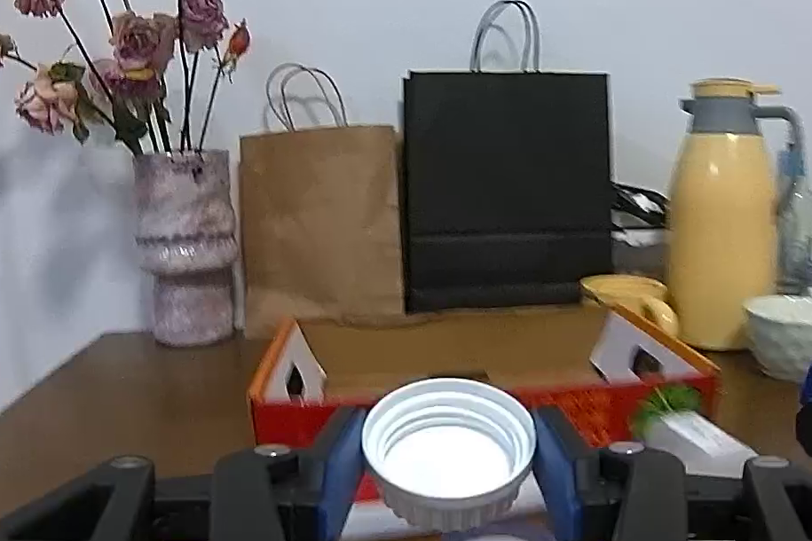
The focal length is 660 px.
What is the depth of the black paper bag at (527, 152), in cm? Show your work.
True size ≈ 25.1 cm
Opposite edges: (404, 157), (608, 150)
Apparent size = sqrt((608 - 404)^2 + (157 - 150)^2) = 204 px
Depth = focal length * true size / apparent size = 660 * 25.1 / 204 = 81.2 cm
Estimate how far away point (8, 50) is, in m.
0.658
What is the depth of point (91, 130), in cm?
82.2
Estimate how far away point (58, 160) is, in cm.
82.1
